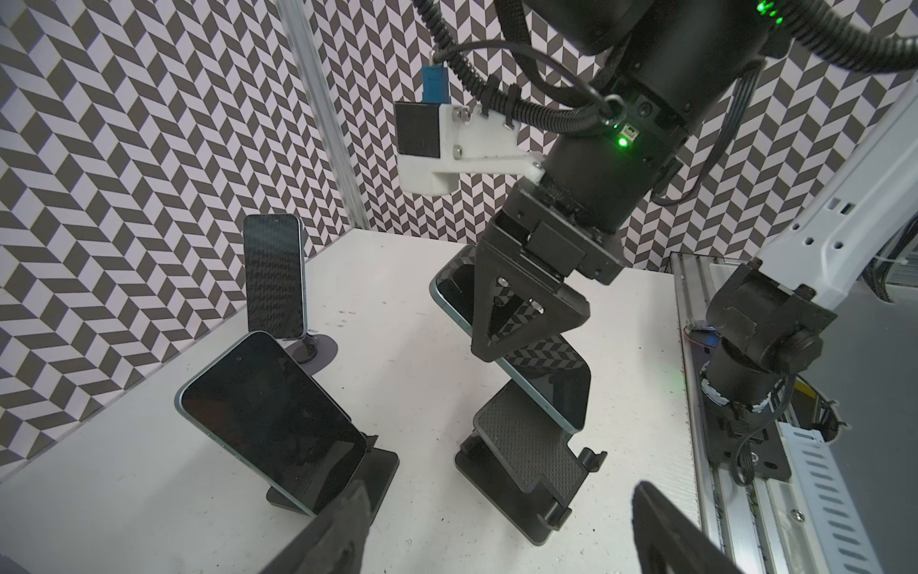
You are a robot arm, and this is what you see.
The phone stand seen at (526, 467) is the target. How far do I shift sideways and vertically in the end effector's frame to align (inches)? Right 1.1in / down 4.8in.
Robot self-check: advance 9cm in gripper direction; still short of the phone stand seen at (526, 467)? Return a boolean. True
